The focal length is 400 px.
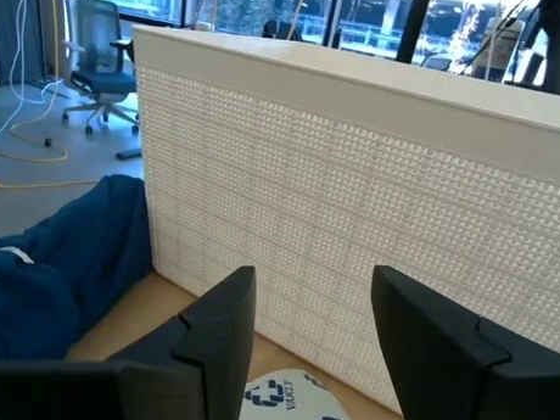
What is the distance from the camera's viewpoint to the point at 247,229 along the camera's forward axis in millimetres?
306

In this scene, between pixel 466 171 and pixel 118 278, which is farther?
pixel 118 278

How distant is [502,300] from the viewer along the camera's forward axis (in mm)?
237

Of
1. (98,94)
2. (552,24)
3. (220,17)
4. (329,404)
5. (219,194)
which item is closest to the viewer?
(329,404)

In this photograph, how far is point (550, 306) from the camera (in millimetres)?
225

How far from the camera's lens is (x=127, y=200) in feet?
1.141

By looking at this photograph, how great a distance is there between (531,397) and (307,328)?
0.280 metres

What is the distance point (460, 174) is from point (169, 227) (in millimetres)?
238

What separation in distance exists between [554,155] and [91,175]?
9.375ft

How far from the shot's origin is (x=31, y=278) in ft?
0.755

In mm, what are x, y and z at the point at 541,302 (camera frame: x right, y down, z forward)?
(149, 53, 227)

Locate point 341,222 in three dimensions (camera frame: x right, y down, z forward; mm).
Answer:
(41, 8, 265)

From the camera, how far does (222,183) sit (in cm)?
30.0

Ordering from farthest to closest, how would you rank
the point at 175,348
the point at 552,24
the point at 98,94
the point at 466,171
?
the point at 98,94, the point at 552,24, the point at 466,171, the point at 175,348

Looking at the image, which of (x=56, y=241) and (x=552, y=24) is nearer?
(x=56, y=241)

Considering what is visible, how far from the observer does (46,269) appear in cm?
24.3

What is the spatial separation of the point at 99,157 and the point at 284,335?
301.8cm

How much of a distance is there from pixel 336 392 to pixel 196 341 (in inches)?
10.80

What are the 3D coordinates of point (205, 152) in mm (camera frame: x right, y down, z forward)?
(-57, -43, 296)

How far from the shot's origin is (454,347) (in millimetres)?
63

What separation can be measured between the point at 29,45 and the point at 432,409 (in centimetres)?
502.5

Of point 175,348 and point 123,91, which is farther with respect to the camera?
point 123,91

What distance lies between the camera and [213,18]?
3.791 meters
